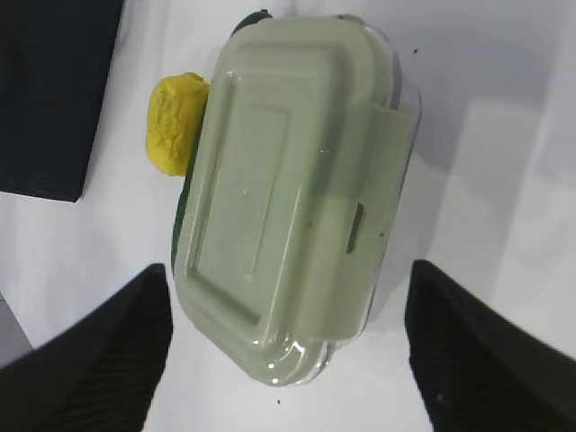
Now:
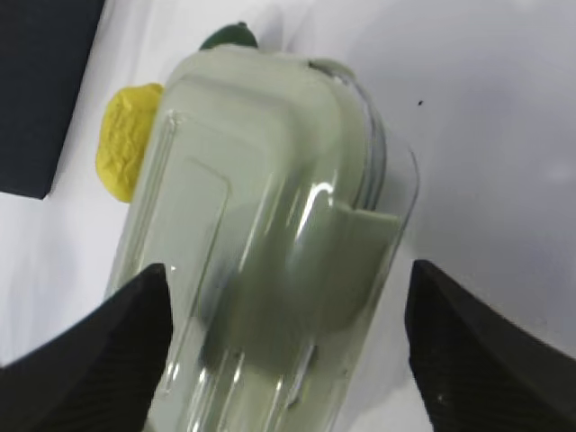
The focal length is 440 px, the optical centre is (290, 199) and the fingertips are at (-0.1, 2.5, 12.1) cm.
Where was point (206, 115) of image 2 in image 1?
[263, 67]
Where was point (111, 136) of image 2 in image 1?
[159, 119]
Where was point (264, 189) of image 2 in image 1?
[317, 111]
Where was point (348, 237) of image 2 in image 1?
[381, 127]
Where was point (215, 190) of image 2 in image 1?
[276, 122]
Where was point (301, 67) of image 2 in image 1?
[335, 17]
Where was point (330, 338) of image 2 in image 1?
[373, 203]
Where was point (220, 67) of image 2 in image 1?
[268, 33]
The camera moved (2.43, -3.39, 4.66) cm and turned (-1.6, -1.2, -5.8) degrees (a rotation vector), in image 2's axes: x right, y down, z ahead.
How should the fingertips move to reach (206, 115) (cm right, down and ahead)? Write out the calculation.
Same point in image 1: (263, 67)
Lens distortion: small
Without the rotation = (263, 67) rotated by (1.6, 1.2, 5.8) degrees = (286, 52)
Shift in x = 286 - 206 = 80 px
Pixels from centre = 286 - 290 = -4 px
Depth = (focal length * move right - pixels from centre * move ahead) / shift = (440 * 2.43 - (-4) * 4.66) / 80 = (1069.2 - (-18.64)) / 80 = 1087.84 / 80 = 13.6 cm
Right of the camera = (x - centre x) * depth / focal length = (206 - 290) * 13.6 / 440 = -2.6 cm
Down from the camera = (y - centre y) * depth / focal length = (115 - 199) * 13.6 / 440 = -2.6 cm
From the fingertips = (right, down, depth) - fingertips = (-2.6, -2.6, 13.6) - (-0.1, 2.5, 12.1) = (-2.5, -5.1, 1.5) cm
Between the fingers? no
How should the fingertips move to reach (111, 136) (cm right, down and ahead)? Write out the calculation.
Same point in image 1: (159, 119)
Lens distortion: small
Without the rotation = (159, 119) rotated by (1.6, 1.2, 5.8) degrees = (178, 94)
Shift in x = 178 - 111 = 67 px
Pixels from centre = 178 - 290 = -112 px
Depth = (focal length * move right - pixels from centre * move ahead) / shift = (440 * 2.43 - (-112) * 4.66) / 67 = (1069.2 - (-521.92)) / 67 = 1591.12 / 67 = 23.7 cm
Right of the camera = (x - centre x) * depth / focal length = (111 - 290) * 23.7 / 440 = -9.6 cm
Down from the camera = (y - centre y) * depth / focal length = (136 - 199) * 23.7 / 440 = -3.4 cm
From the fingertips = (right, down, depth) - fingertips = (-9.6, -3.4, 23.7) - (-0.1, 2.5, 12.1) = (-9.5, -5.9, 11.6) cm
Between the fingers? no
